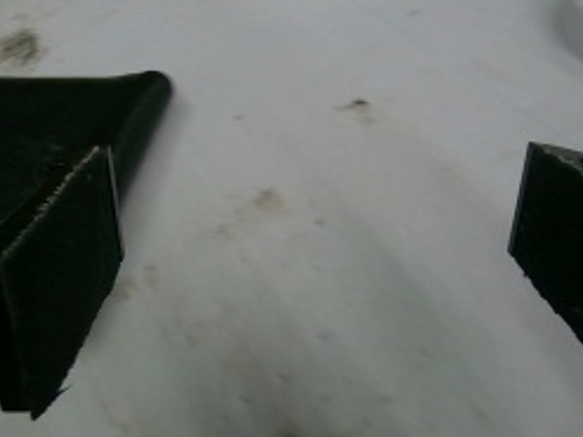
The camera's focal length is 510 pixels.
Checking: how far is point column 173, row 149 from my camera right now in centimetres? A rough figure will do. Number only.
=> 18
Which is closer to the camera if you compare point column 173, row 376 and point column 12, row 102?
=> point column 173, row 376
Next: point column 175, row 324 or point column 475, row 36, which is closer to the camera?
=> point column 175, row 324
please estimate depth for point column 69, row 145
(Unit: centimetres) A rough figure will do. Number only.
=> 17
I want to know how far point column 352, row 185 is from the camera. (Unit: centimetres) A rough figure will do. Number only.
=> 17
